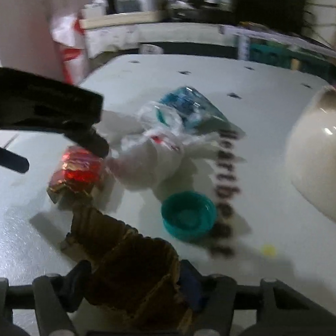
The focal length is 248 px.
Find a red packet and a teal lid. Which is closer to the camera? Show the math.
Red packet: pixel (81, 172), depth ≈ 25.2 cm
Teal lid: pixel (189, 215), depth ≈ 22.7 cm
Depths: 22.7 < 25.2
Closer: teal lid
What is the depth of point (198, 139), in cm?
29.5
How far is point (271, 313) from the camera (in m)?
0.061
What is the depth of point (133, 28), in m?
0.756
